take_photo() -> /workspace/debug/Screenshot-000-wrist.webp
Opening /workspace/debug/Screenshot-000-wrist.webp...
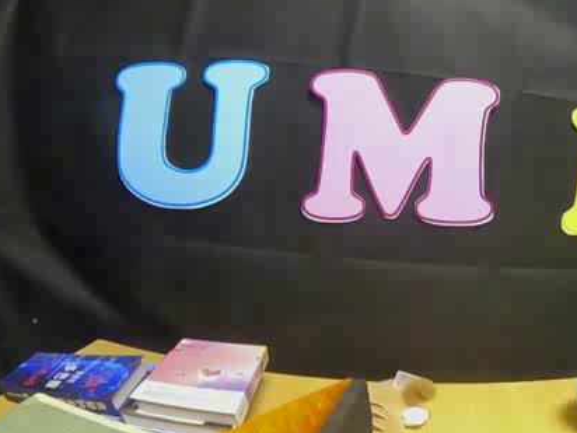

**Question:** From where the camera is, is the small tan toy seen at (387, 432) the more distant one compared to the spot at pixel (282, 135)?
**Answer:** no

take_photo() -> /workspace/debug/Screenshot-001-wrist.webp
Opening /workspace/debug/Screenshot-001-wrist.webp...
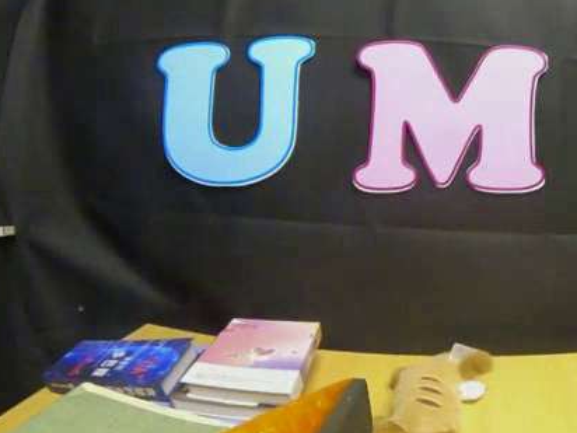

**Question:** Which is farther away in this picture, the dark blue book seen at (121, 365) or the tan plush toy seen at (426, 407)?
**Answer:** Farther: the dark blue book

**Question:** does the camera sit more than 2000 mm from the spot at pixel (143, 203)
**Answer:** no

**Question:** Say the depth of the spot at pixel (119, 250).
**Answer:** The depth is 1044 mm.

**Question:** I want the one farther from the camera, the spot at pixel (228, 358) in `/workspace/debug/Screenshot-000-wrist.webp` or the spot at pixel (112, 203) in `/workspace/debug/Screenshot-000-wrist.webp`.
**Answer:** The spot at pixel (112, 203) in `/workspace/debug/Screenshot-000-wrist.webp` is farther.

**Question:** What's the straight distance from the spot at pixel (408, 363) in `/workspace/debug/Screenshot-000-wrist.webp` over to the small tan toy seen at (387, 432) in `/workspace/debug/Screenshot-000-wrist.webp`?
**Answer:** My estimate is 339 mm.

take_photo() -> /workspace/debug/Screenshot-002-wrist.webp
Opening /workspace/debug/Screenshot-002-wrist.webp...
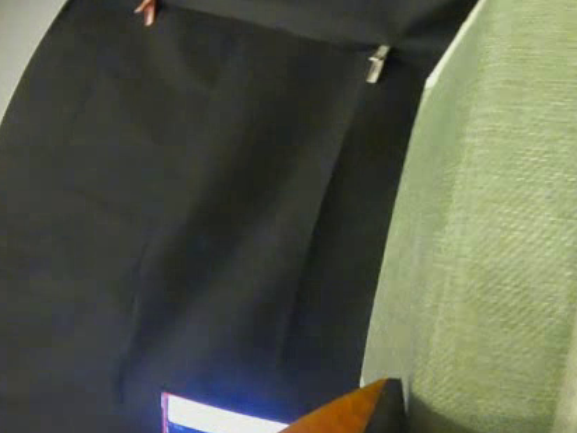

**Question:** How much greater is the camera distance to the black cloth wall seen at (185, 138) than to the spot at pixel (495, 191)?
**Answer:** The black cloth wall seen at (185, 138) sits 1047 mm further back.

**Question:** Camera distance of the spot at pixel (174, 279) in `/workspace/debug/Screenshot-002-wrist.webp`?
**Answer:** 1136 mm or so.

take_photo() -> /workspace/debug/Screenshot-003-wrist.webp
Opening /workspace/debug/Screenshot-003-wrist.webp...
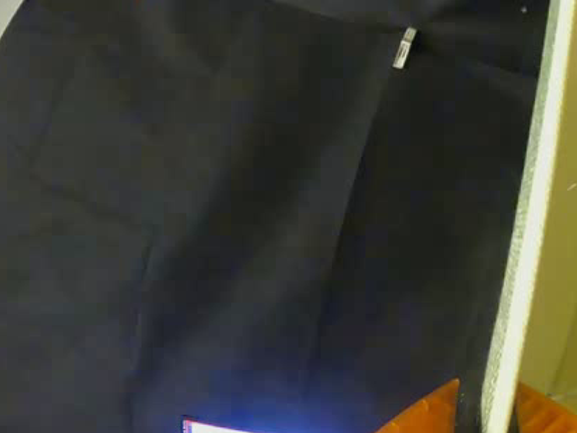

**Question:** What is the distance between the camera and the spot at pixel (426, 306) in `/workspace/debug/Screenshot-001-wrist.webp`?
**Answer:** Estimated at 837 mm.

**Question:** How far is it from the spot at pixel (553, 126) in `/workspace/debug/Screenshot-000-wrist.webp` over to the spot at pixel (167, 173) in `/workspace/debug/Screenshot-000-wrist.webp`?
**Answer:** Roughly 771 mm.

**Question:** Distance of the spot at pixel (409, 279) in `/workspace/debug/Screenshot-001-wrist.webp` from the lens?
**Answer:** Somewhere near 837 mm.

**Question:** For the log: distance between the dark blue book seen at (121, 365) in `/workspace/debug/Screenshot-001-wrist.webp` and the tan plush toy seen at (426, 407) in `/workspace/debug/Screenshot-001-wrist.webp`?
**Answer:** Looks like 517 mm.

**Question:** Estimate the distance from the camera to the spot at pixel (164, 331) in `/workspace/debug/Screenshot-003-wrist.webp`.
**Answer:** Roughly 1004 mm from the viewpoint.

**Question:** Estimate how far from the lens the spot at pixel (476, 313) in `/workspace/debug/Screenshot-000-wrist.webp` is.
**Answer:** Its depth is about 818 mm.

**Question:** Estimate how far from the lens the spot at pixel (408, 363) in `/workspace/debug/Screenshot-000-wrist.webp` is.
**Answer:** 855 mm, roughly.

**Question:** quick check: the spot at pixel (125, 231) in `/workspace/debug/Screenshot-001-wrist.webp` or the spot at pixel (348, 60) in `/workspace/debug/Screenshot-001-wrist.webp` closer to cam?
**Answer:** The spot at pixel (348, 60) in `/workspace/debug/Screenshot-001-wrist.webp` is closest.

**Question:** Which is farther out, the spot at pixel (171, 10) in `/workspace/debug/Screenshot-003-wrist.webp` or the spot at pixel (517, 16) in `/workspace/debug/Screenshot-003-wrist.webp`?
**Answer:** The spot at pixel (171, 10) in `/workspace/debug/Screenshot-003-wrist.webp` is further.

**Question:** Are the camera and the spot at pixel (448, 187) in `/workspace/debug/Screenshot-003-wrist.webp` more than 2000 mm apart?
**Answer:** no

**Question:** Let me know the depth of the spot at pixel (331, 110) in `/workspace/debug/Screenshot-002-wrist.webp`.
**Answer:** It's about 1107 mm away.

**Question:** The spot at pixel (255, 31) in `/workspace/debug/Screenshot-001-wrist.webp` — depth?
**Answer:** 844 mm or so.

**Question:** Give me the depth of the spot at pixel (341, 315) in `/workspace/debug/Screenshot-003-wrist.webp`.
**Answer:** About 980 mm from the camera.

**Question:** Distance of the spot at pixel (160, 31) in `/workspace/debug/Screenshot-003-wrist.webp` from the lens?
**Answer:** Maybe 1027 mm.

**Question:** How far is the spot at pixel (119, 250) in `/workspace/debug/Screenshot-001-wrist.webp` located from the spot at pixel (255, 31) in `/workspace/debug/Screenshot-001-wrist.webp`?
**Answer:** Close to 619 mm.

